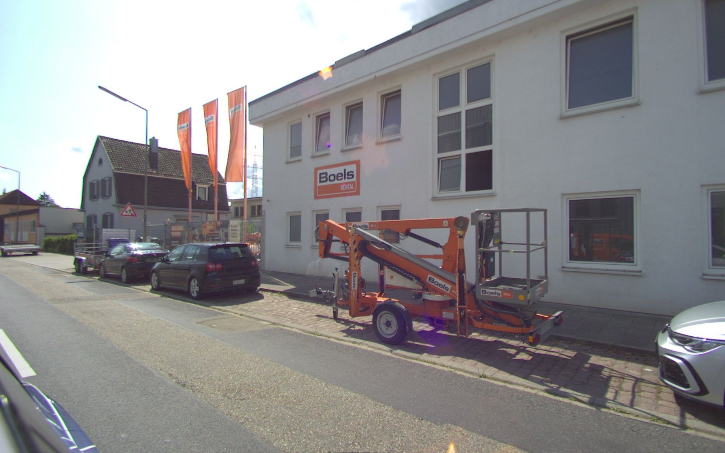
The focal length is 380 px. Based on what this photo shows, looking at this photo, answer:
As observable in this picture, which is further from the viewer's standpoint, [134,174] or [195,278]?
[134,174]

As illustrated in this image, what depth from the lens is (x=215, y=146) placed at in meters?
18.0

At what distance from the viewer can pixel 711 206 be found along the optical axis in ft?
19.1

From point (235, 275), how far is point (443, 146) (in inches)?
236

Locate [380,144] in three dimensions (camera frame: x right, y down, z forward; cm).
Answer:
(63, -213, 1023)

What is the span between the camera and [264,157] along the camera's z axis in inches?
550

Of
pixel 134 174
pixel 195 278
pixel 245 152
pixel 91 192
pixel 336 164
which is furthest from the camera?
pixel 91 192

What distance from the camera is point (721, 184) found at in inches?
226

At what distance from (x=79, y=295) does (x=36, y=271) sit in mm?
8402

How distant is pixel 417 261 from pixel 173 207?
113 feet

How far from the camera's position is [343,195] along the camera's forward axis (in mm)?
11124

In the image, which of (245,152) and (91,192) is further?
(91,192)

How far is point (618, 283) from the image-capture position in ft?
21.4

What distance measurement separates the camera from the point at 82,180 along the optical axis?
3678cm

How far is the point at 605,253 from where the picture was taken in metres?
6.74

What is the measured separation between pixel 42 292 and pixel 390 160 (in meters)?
9.24

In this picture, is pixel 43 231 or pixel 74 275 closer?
pixel 74 275

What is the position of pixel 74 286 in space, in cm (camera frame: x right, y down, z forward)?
(-801, 169, 1067)

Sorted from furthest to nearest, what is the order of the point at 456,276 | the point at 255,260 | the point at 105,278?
the point at 105,278, the point at 255,260, the point at 456,276

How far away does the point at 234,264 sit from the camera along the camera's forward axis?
31.6 feet

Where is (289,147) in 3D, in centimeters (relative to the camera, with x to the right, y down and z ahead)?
(-234, -262, 1313)

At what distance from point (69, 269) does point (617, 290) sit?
19814 millimetres

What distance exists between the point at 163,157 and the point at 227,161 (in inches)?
964
